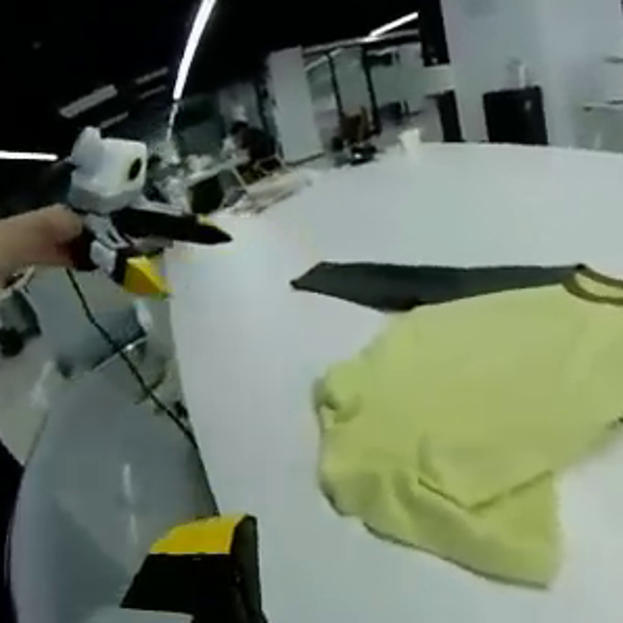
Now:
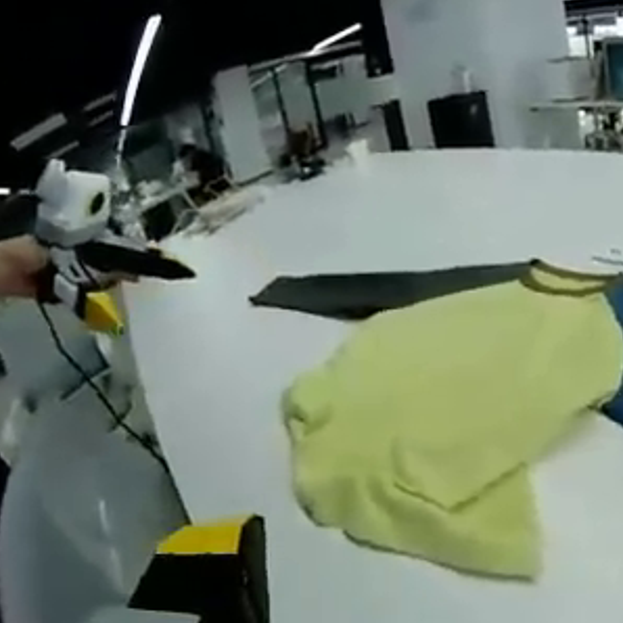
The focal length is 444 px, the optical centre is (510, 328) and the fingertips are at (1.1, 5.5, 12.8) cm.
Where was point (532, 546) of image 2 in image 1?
[552, 556]
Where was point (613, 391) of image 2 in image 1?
out of view
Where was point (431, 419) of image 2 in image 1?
[463, 418]
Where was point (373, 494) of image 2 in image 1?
[397, 489]
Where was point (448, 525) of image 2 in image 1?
[467, 525]
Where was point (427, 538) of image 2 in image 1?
[443, 535]
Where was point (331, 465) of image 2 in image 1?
[358, 456]
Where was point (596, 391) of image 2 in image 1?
out of view
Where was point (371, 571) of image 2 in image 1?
[387, 565]
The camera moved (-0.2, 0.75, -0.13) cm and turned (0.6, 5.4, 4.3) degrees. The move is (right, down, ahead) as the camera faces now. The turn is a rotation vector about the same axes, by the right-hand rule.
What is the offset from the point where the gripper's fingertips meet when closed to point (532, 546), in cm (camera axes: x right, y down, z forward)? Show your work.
Same point in image 1: (552, 556)
Lens distortion: too large to triangulate
Depth ≈ 25.7 cm
Right of the camera ≈ 1.4 cm
Down from the camera ≈ 13.8 cm
From the fingertips = (right, down, depth) − fingertips = (1.4, 13.8, 25.7) − (1.1, 5.5, 12.8) = (0.3, 8.3, 12.9) cm
Would the fingertips close on that exact spot? no
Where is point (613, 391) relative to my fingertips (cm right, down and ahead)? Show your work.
Same point in image 1: out of view, so can't triangulate
Depth ≈ 36.3 cm
Right of the camera ≈ 8.7 cm
Down from the camera ≈ 5.4 cm
From the fingertips = (right, down, depth) − fingertips = (8.7, 5.4, 36.3) − (1.1, 5.5, 12.8) = (7.6, -0.1, 23.5) cm
Would the fingertips close on that exact spot? no
